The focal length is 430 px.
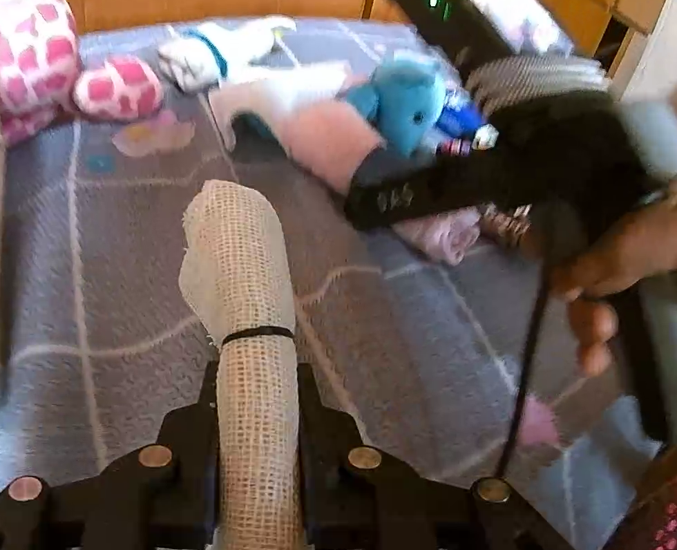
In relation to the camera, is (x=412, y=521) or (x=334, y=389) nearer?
(x=412, y=521)

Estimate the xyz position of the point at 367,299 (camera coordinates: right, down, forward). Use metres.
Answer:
(0.014, 0.012, 0.211)

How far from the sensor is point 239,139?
0.872 ft

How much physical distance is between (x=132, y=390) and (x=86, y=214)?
10.7 cm

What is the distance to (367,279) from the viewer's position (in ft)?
0.72

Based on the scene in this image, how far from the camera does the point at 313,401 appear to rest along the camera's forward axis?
0.10 meters

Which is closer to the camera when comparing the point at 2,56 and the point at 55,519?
the point at 55,519

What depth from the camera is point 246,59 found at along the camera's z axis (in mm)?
312

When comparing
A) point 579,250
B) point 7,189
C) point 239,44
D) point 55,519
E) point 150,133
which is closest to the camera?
point 55,519

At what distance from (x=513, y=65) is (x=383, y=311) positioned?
0.425ft

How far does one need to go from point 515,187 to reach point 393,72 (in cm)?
17.9

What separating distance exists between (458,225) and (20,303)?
22.9 cm

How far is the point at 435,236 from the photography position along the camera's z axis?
231 millimetres

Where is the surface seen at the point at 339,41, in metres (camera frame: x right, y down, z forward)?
(0.011, -0.260, 0.426)

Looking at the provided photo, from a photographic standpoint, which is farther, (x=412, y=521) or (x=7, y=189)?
(x=7, y=189)

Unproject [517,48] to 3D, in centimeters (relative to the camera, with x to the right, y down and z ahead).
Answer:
(6.2, -7.1, 11.5)

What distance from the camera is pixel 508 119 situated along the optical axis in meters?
0.12

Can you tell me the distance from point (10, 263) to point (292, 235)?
150mm

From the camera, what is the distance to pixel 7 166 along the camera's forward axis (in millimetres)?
204

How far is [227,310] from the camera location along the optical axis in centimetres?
10.4

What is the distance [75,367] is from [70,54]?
182mm

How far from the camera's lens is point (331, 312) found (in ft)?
0.66

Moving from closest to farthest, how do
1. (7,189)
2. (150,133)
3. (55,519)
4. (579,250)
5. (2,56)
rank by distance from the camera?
(55,519) → (579,250) → (2,56) → (7,189) → (150,133)
